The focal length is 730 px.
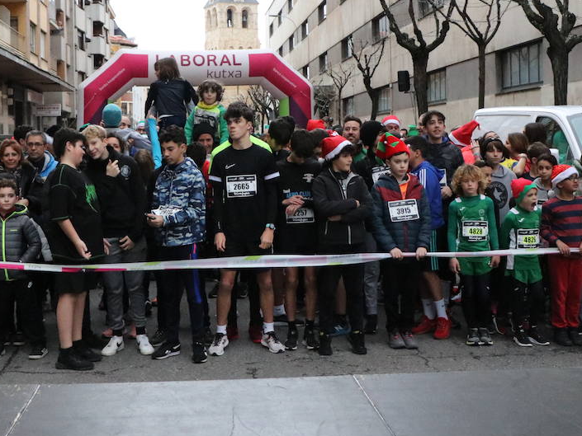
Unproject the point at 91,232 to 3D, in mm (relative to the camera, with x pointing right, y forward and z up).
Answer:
(-1570, 5638, -117)

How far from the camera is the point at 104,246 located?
19.1ft

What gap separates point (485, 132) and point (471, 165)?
137 inches

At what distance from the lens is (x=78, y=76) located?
46.7m

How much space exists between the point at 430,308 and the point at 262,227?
1762mm

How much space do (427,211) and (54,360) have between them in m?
3.34

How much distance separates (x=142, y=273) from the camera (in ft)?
21.1

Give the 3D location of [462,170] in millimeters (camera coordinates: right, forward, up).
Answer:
(1462, 6339, 418)

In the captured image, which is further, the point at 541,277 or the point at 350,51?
the point at 350,51

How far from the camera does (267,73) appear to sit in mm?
12302

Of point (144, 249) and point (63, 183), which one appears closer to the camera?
point (63, 183)

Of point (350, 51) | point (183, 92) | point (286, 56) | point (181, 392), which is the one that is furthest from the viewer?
point (286, 56)

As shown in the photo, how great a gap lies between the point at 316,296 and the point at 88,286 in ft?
6.24

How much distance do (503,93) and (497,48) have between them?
1486mm

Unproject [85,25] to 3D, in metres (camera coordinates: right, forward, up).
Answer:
(-14.65, 50.03, 13.68)

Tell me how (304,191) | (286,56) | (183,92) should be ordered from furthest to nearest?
1. (286,56)
2. (183,92)
3. (304,191)

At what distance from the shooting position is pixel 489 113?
32.1 feet

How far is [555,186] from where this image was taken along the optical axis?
20.9 ft

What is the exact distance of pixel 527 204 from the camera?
635cm

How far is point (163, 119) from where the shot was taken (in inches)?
332

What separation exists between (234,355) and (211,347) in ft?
0.70

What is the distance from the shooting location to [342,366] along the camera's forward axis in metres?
5.75

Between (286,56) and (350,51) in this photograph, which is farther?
(286,56)
